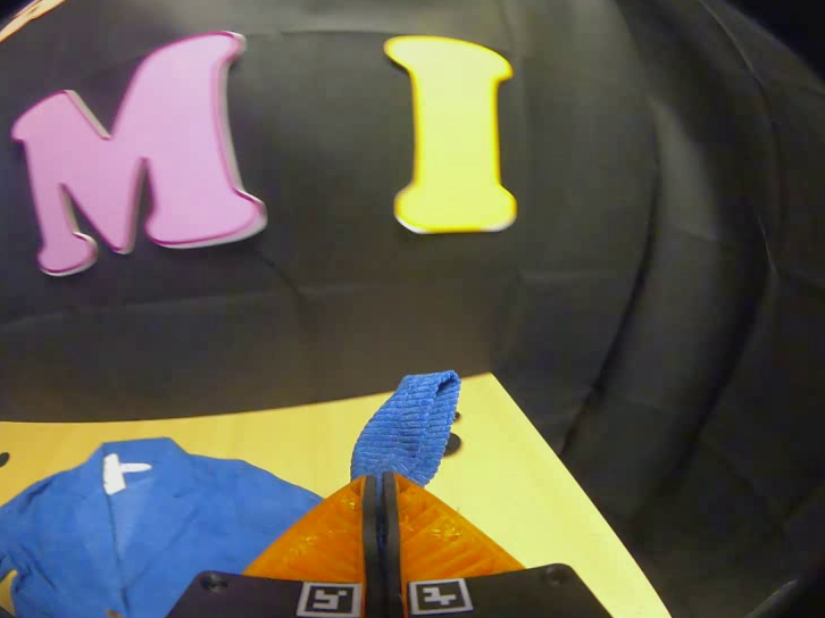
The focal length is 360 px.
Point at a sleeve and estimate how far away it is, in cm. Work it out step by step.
Location: (413, 426)
Edge pixels: (373, 417), (448, 436)
Apparent size = sqrt((448 - 373)^2 + (436 - 417)^2) = 77 px
Real size ≈ 3.7 cm
Distance = focal length * real size / apparent size = 360 * 3.7 / 77 = 17.3 cm
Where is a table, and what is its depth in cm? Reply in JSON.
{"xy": [542, 504], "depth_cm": 37.0}
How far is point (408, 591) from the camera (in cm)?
6.0
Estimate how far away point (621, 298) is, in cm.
58.1
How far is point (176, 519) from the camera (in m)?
0.356
